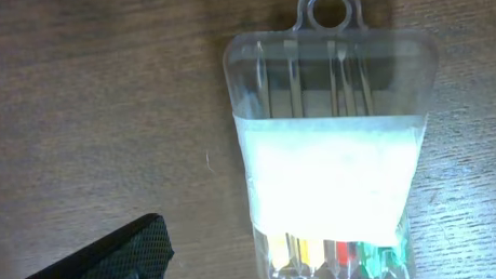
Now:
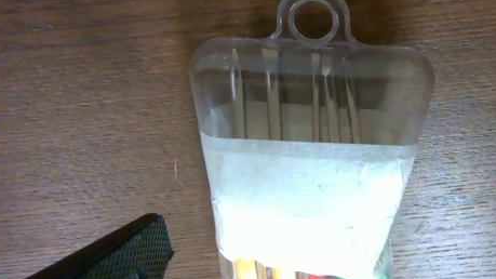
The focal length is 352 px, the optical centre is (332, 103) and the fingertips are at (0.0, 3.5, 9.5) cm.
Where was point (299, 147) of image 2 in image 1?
[325, 123]
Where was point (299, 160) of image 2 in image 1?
[325, 134]
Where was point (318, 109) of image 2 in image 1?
[335, 93]
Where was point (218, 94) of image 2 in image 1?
[249, 82]
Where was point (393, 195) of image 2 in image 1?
[409, 160]
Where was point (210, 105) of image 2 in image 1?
[243, 91]
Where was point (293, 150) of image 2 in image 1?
[319, 126]
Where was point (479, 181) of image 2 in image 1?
[484, 151]
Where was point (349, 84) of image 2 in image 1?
[362, 67]
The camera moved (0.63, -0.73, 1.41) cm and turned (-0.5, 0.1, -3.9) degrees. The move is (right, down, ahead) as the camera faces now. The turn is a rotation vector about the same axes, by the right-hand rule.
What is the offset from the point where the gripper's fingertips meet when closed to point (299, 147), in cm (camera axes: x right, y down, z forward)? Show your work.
Match in image 1: (325, 123)
Lens distortion: small
Without the rotation = (325, 123) rotated by (0.5, -0.1, 3.9) degrees = (323, 119)
Disparity in y = 119 - 147 = -28 px
Pixels from centre = 119 - 103 = 16 px
Depth = (focal length * move down - pixels from centre * move ahead) / disparity = (352 * (-0.73) - 16 * 1.41) / (-28) = (-256.96 - 22.56) / (-28) = -279.52 / (-28) = 10.0 cm
Right of the camera = (x - centre x) * depth / focal length = (299 - 332) * 10.0 / 352 = -0.9 cm
Down from the camera = (y - centre y) * depth / focal length = (147 - 103) * 10.0 / 352 = 1.2 cm
Offset = (right, down, depth) - fingertips = (-0.9, 1.2, 10.0) - (0.0, 3.5, 9.5) = (-0.9, -2.3, 0.5) cm
If I closed now, would that point be between the fingertips? no
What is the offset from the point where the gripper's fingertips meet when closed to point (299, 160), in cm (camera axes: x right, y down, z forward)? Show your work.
Match in image 1: (325, 134)
Lens distortion: small
Without the rotation = (325, 134) rotated by (0.5, -0.1, 3.9) degrees = (322, 130)
Disparity in y = 130 - 160 = -30 px
Pixels from centre = 130 - 103 = 27 px
Depth = (focal length * move down - pixels from centre * move ahead) / disparity = (352 * (-0.73) - 27 * 1.41) / (-30) = (-256.96 - 38.07) / (-30) = -295.03 / (-30) = 9.8 cm
Right of the camera = (x - centre x) * depth / focal length = (299 - 332) * 9.8 / 352 = -0.9 cm
Down from the camera = (y - centre y) * depth / focal length = (160 - 103) * 9.8 / 352 = 1.6 cm
Offset = (right, down, depth) - fingertips = (-0.9, 1.6, 9.8) - (0.0, 3.5, 9.5) = (-0.9, -1.9, 0.3) cm
If I closed now, would that point be between the fingertips? maybe
